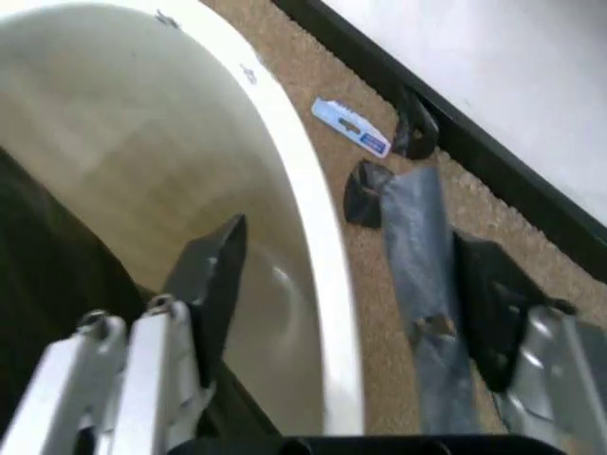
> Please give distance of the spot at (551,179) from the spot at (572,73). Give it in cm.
9.9
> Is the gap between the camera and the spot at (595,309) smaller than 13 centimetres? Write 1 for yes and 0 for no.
0
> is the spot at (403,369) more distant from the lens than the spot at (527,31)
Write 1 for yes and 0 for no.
1
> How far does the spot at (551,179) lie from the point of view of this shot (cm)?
28.4
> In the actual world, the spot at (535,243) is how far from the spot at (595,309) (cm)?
7.0
